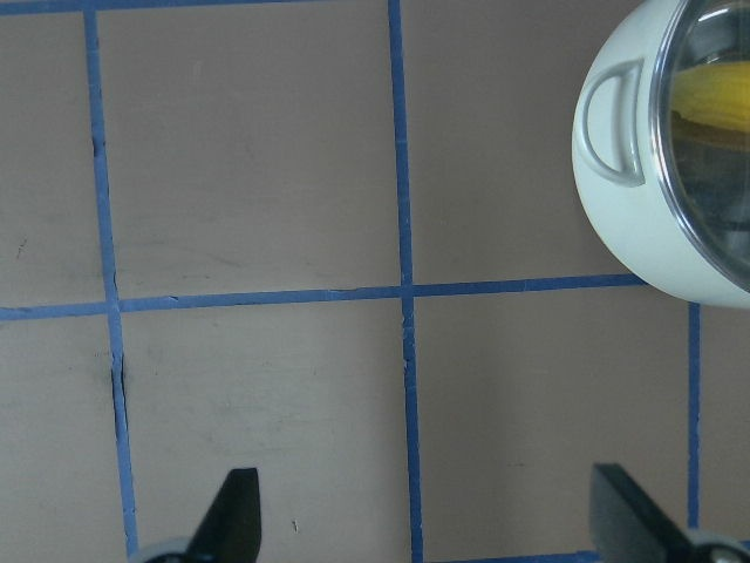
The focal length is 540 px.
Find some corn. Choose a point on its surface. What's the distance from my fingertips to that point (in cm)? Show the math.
Where the fingertips would meet: at (420, 478), depth ≈ 16.0 cm
Corn: at (709, 93), depth ≈ 35.7 cm
Forward = object depth − fingertip depth = 35.7 − 16.0 = 19.7 cm
Right of the fingertips ≈ 20.6 cm
Down from the fingertips ≈ -18.2 cm
Straight-line distance = √(forward² + right² + down²) = √(19.7² + 20.6² + (-18.2)²) = 33.8 cm
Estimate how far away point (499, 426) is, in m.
0.455
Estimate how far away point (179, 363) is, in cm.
44.5
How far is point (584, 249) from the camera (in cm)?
44.6
